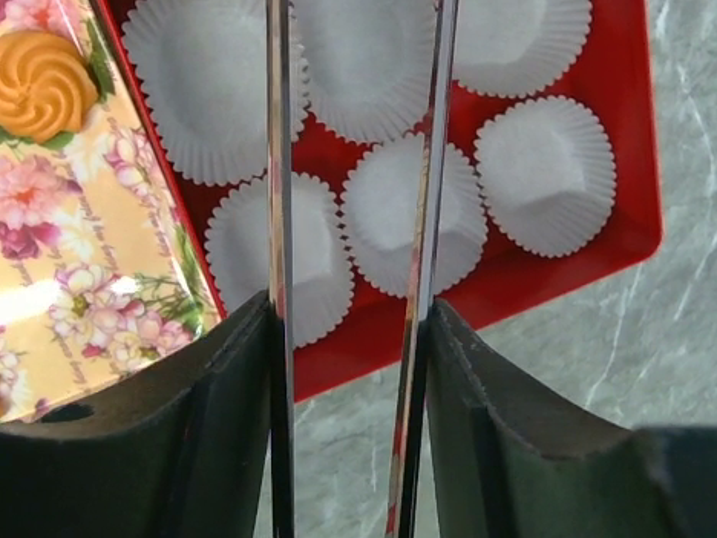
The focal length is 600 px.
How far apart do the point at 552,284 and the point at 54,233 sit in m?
0.221

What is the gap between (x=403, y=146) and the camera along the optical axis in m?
0.263

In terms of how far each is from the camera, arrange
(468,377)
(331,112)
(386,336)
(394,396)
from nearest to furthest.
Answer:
1. (468,377)
2. (331,112)
3. (386,336)
4. (394,396)

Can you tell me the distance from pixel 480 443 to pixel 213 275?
0.627 feet

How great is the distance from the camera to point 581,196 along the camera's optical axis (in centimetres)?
29.9

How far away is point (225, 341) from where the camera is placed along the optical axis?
0.111 meters

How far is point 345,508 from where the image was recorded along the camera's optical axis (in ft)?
1.167

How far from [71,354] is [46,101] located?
11.4 cm

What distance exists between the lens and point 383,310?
288 mm

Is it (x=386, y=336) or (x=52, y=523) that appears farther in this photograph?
(x=386, y=336)

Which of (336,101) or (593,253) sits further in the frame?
(593,253)

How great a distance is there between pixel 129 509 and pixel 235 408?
4.2 cm

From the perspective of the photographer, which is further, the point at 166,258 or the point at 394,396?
the point at 394,396

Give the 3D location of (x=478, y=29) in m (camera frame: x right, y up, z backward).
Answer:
(0.053, 0.106, -0.258)

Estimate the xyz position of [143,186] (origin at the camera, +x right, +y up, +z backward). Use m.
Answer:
(-0.092, 0.036, -0.258)

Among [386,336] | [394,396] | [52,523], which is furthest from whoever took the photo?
[394,396]

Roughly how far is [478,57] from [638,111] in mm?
75

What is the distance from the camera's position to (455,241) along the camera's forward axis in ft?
0.954

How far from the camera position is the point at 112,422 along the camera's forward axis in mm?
73

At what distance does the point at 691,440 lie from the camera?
3.3 centimetres

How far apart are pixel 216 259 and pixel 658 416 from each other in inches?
12.71

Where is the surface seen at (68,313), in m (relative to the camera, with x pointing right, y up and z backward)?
(-0.128, -0.019, -0.269)

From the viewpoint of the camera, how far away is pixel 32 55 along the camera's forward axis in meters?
0.222
